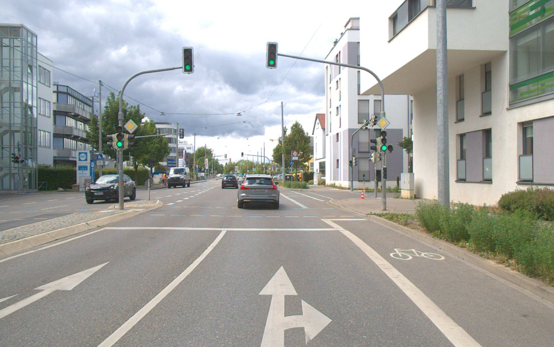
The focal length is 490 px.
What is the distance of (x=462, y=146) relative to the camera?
24.8 m

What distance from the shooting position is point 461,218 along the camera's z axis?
1039 centimetres

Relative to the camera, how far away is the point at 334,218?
57.1ft

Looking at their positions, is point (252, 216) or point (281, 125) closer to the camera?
point (252, 216)

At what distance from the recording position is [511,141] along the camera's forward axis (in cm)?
1984

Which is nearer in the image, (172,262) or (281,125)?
(172,262)

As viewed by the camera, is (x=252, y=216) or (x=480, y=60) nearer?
(x=252, y=216)

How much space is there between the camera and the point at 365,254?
31.2 feet

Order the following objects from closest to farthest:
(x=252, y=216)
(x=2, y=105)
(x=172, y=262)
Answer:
1. (x=172, y=262)
2. (x=252, y=216)
3. (x=2, y=105)

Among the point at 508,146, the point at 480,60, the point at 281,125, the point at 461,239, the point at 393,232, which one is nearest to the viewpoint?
the point at 461,239

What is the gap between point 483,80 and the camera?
73.3ft

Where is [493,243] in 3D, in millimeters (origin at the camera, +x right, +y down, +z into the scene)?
(3903, 1191, 8698)

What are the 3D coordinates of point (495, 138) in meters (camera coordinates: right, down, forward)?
(9.56, -1.46, 21.10)

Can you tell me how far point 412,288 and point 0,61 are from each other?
164 feet

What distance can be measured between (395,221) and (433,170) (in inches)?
563

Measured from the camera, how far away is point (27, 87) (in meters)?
44.8

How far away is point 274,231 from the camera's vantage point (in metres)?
13.4

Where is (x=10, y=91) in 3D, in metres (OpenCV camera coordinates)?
(-23.74, -6.98, 43.73)

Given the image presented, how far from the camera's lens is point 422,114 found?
96.4ft

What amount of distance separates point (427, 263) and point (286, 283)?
9.86 ft

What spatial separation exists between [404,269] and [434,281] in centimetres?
101

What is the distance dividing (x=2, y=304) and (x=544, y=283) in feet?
22.5

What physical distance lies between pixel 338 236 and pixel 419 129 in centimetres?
1942
